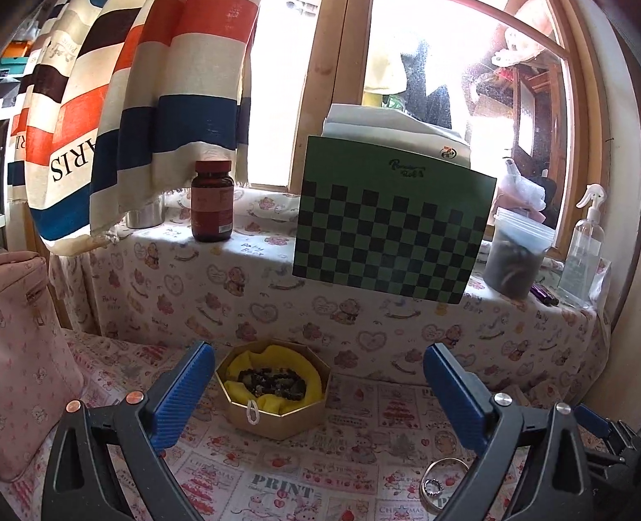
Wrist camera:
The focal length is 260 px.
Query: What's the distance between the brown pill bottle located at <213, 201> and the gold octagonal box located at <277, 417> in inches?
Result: 9.6 inches.
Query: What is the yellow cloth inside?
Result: The open octagonal box
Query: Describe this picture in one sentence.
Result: Two dark gripper arms with blue pads reach toward a cloth-covered surface by a window, where there are an open octagonal box, a green checkered box, a brown bottle, a spray bottle and a striped curtain.
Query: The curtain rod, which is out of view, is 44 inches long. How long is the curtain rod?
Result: The curtain rod is 44 inches long.
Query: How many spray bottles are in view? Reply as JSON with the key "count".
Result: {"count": 1}
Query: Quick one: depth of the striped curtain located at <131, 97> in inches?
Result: 6.5 inches.
